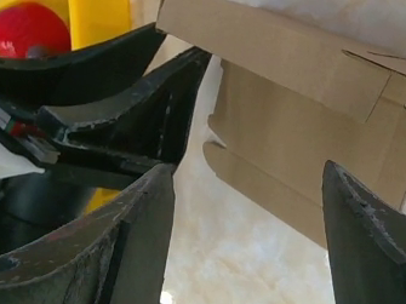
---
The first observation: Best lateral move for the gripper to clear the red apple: right.
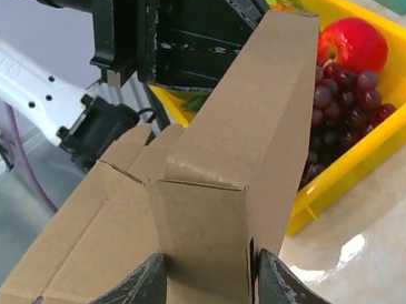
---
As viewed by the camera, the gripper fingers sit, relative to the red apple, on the left.
